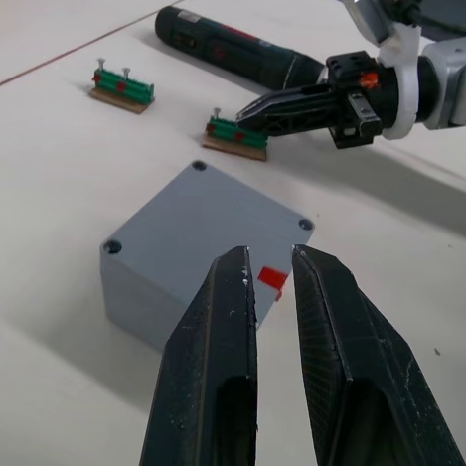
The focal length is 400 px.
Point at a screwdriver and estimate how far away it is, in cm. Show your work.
Pixel: (276, 68)
Endpoints: (230, 71), (244, 33)
Size in pixels = √((244 − 230)² + (71 − 33)²) = 40 px
Real size ≈ 3.5 cm
Depth = focal length × real size ÷ size in pixels = 400 × 3.5 ÷ 40 = 35.0 cm
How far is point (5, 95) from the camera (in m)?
0.283
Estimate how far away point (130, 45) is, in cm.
36.8
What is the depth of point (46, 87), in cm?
29.9
